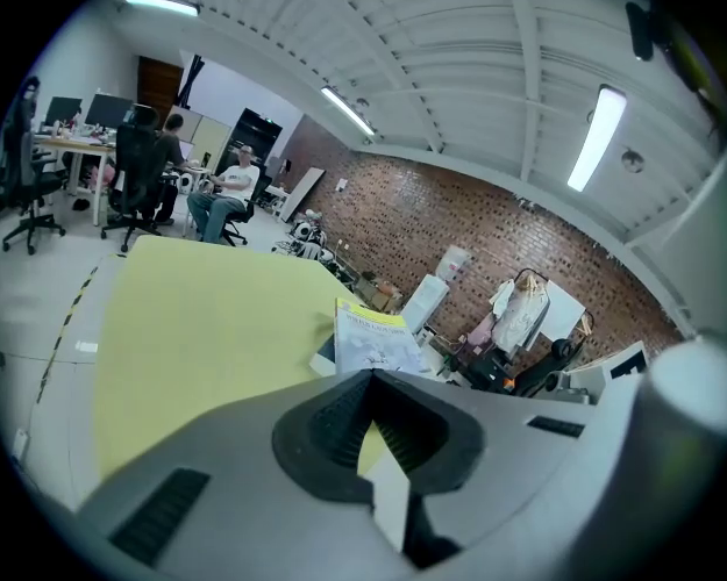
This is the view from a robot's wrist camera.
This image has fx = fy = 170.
What's the distance from my viewpoint to the spot at column 226, row 195? A rough figure will do. Answer in a sentence.
The camera is separated from the spot at column 226, row 195 by 1.5 metres.

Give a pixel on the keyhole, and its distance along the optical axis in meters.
I'd need a view that shows the keyhole, and this one doesn't.

Tell me the distance between the camera and the top book. A rough figure will do. Answer in a sentence.
Looking through the camera, the top book is about 0.4 metres away.

